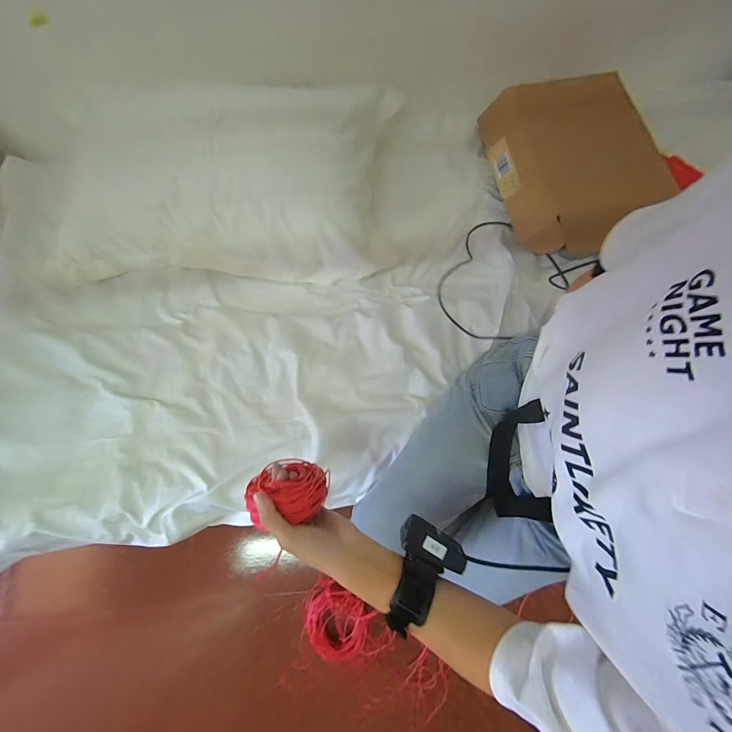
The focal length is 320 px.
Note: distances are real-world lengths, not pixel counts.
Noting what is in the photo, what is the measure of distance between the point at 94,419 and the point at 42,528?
0.20 meters

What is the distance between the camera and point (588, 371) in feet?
0.80

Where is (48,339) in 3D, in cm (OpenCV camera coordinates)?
(-67.6, -5.7, 67.8)

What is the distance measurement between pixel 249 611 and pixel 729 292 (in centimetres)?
145.1

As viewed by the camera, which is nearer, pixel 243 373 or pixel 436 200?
pixel 243 373

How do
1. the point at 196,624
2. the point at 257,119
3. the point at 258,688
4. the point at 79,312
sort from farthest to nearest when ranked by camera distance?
1. the point at 196,624
2. the point at 258,688
3. the point at 79,312
4. the point at 257,119

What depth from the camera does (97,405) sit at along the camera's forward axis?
2.078 feet

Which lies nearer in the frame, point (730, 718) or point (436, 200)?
point (730, 718)

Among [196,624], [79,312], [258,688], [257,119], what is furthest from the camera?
[196,624]

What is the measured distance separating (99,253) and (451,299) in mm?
783

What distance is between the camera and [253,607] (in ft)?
3.69

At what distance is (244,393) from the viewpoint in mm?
633

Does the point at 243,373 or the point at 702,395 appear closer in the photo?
the point at 702,395

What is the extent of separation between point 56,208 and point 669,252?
1172 mm

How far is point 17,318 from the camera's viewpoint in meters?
0.70

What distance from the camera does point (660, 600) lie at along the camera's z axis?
0.20 meters

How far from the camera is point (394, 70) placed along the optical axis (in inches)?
37.64

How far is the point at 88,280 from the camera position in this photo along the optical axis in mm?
742

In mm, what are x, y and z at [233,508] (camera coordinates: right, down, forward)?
(-243, 262, 584)

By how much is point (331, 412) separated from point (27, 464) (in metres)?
0.58

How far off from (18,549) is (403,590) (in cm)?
76.0

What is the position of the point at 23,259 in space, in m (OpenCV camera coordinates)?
(-0.819, -0.254, 0.760)

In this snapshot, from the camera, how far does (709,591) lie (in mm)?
174
